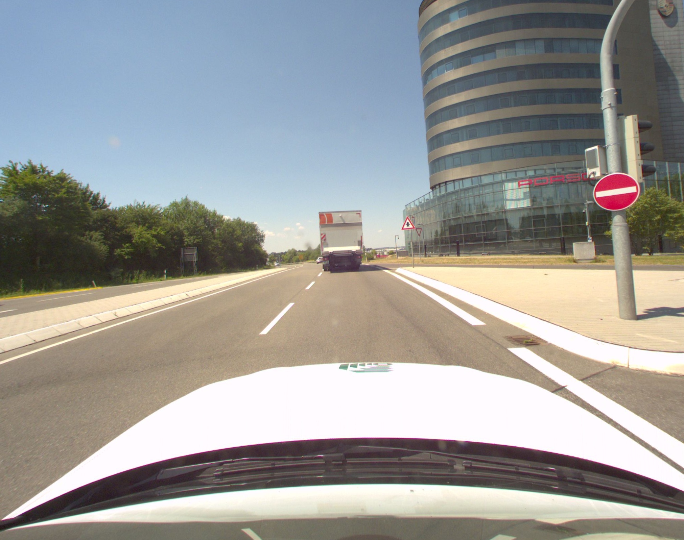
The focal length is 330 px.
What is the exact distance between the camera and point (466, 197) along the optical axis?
37.3m

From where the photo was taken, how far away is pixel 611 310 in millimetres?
5699

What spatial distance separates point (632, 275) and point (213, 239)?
185 feet

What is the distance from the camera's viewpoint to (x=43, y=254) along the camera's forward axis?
32.4m

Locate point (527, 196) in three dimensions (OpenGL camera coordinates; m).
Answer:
(19.63, 7.66, -32.86)

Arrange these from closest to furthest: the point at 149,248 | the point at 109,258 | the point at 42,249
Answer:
1. the point at 42,249
2. the point at 109,258
3. the point at 149,248

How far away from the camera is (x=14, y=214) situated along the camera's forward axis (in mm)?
26471

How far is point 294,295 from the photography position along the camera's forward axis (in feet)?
35.1

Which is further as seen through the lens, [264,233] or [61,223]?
[264,233]

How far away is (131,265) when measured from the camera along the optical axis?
133ft

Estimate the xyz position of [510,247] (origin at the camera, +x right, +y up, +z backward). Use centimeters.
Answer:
(1859, 241, -3478)

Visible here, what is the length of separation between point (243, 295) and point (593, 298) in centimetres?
1002

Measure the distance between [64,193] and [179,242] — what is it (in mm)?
20461

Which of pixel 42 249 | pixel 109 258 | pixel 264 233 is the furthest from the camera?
pixel 264 233

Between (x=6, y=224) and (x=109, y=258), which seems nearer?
(x=6, y=224)

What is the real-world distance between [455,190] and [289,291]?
32.5m

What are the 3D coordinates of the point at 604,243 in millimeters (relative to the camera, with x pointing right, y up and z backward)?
(26872, 2656, -31713)

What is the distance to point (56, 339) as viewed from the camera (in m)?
6.45

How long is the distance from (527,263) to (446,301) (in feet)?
52.6

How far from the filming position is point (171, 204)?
176 ft

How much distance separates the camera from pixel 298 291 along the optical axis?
1198cm

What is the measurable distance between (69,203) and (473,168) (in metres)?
45.7

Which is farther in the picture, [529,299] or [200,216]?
[200,216]
